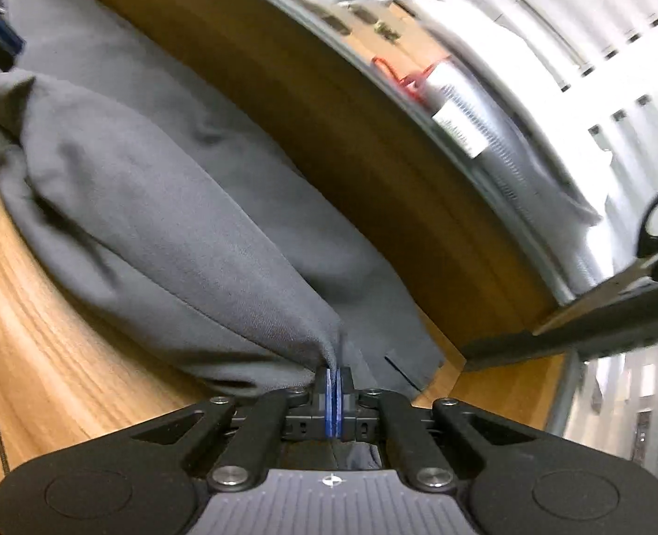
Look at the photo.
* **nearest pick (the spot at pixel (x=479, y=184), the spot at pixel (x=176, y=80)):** the spot at pixel (x=479, y=184)
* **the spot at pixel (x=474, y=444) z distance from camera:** 60 mm
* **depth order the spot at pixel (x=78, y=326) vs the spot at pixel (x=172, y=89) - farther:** the spot at pixel (x=172, y=89)
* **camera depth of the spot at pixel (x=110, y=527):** 35 mm
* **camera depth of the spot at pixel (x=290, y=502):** 47 mm
